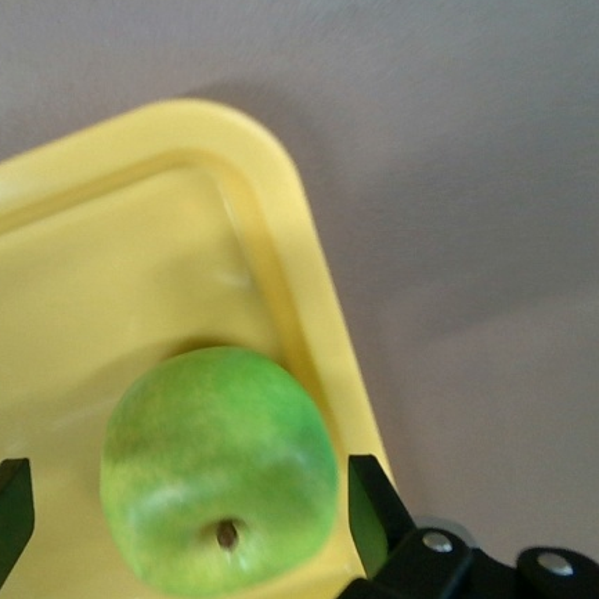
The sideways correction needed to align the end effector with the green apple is 9 mm to the right.
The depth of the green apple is 158 mm.
